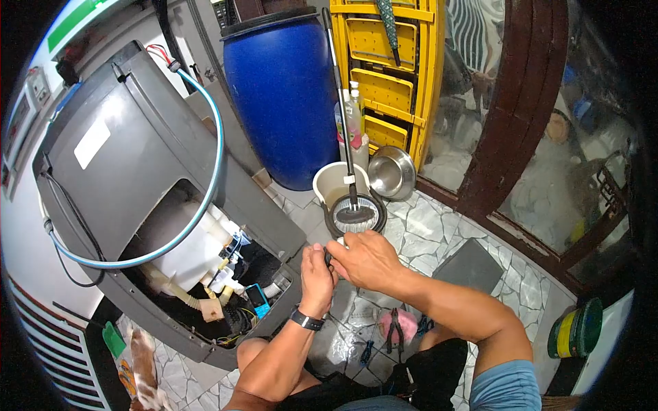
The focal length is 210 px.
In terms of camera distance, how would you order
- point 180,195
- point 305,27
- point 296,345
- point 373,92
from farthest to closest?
1. point 373,92
2. point 305,27
3. point 180,195
4. point 296,345

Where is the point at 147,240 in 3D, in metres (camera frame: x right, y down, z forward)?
(-0.451, 0.097, 0.396)

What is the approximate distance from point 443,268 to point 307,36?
1.166 m

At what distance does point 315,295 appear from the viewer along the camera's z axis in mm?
336

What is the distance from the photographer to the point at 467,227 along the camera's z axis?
3.098 ft

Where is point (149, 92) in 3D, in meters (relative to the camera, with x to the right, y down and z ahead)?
(-0.400, -0.254, 0.309)

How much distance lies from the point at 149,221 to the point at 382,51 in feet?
3.281

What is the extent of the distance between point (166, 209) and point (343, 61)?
92.3cm

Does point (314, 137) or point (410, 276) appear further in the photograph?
point (314, 137)

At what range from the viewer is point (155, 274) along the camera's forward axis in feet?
1.285

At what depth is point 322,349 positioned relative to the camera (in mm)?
726

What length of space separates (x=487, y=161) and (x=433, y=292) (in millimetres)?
764

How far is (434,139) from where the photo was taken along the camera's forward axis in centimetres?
127.9

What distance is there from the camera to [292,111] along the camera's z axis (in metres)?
0.819

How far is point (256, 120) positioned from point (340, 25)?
1.850 feet

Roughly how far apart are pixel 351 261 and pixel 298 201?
2.986 feet

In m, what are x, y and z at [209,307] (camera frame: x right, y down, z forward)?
(-0.323, 0.298, 0.482)

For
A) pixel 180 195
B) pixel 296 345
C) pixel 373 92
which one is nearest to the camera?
pixel 296 345

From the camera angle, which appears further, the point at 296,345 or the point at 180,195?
the point at 180,195

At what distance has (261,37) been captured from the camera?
562 millimetres

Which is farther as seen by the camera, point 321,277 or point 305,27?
point 305,27

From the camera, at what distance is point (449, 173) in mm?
1103

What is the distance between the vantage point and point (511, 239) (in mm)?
815
